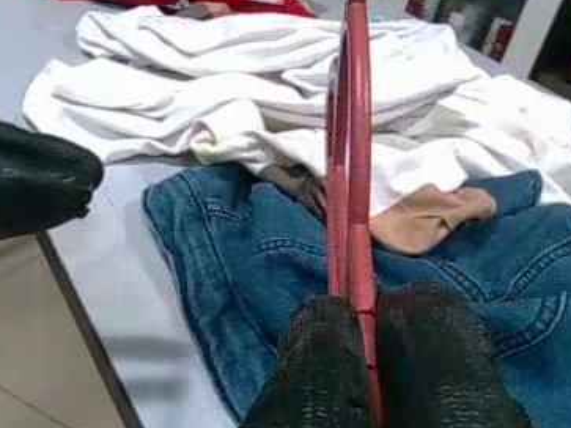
Work out how far the spot at <540, 139> is from the camera's viewpoint. (in m)
=> Close to 0.532 meters.
Does the spot at <280, 35> appear closer to the camera than the spot at <233, 184> in this picture? (yes/no)
=> no
Along the viewing direction, how far away is the spot at <16, 54> in m?
=> 0.538 meters.
How far does the spot at <156, 3> lie from the point of view of this shot in m?
=> 0.718 meters or so.
Depth to the spot at <304, 154>, please. (in m)
=> It's 0.377 meters away.
camera to the spot at <172, 411> distance pls
(in m)
=> Around 0.258 meters.
How far apart are the spot at <233, 184> and the spot at <540, 139> in real space, point to point in m?
=> Approximately 0.296 meters.
